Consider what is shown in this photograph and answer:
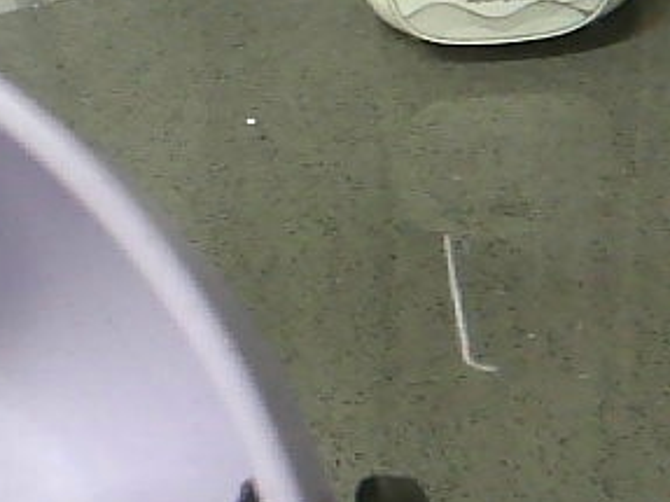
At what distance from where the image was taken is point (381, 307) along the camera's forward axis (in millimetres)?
642

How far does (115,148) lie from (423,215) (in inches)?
9.23

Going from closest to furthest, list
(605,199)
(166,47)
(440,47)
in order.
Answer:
(605,199), (440,47), (166,47)

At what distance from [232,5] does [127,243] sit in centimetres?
85.5

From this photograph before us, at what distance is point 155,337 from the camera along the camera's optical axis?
0.14m

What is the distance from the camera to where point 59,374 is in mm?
150

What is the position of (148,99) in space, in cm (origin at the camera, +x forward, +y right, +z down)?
(84.3, -13.6, -11.0)

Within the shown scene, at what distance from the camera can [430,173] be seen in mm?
728

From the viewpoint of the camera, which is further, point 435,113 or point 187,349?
point 435,113

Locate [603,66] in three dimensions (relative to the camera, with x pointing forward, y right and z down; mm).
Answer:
(790, 182, -126)

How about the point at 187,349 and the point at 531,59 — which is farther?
the point at 531,59

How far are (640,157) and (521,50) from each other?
0.15 metres

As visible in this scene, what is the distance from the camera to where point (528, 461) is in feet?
1.80

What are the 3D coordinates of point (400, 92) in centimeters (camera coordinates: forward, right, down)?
(80.4, 4.5, -11.0)

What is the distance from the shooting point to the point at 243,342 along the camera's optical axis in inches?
4.13

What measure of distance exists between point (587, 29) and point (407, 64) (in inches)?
5.12

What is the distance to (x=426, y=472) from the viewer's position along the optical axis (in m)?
0.55

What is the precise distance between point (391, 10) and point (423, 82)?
0.180 ft

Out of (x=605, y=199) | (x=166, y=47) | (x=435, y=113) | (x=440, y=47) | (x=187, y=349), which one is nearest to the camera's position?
(x=187, y=349)

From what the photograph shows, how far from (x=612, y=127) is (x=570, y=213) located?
89mm

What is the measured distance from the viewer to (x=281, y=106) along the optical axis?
2.657ft

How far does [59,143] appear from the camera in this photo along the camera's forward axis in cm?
10.8

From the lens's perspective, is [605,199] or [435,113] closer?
[605,199]
